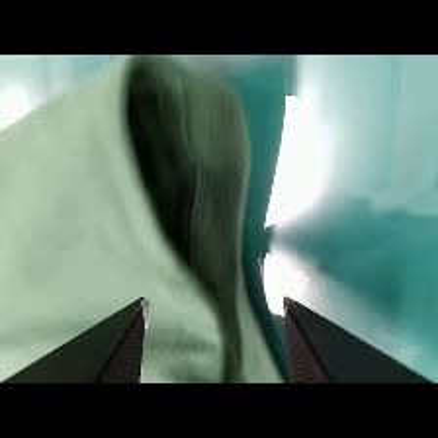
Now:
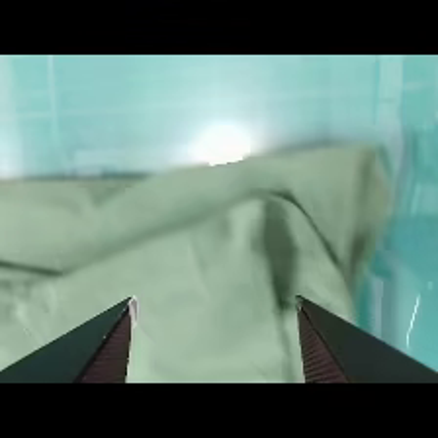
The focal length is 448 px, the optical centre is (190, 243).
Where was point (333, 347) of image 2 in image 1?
on the gripper
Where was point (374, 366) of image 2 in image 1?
on the gripper
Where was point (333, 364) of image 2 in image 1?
on the gripper
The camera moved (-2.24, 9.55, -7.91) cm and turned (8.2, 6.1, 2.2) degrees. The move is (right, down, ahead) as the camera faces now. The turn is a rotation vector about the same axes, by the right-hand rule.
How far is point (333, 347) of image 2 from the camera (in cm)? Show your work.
Same point in image 1: it moves with the camera, so can't triangulate
Estimated depth ≈ 13.8 cm
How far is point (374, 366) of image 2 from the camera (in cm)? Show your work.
Same point in image 1: it moves with the camera, so can't triangulate
Estimated depth ≈ 11.7 cm
